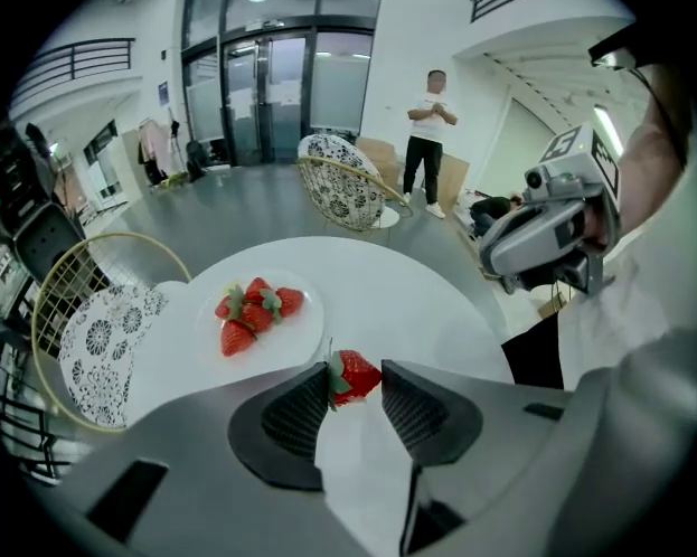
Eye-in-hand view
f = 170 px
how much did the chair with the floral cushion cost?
can't tell from the photo
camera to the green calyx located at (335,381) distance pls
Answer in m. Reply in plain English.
About 0.100 metres from the camera.
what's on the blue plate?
the plate is white, and it has strawberries on it
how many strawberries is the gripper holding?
just one
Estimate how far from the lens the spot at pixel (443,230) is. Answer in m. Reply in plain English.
Roughly 1.834 metres.
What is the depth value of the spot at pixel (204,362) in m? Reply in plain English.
Close to 0.136 metres.
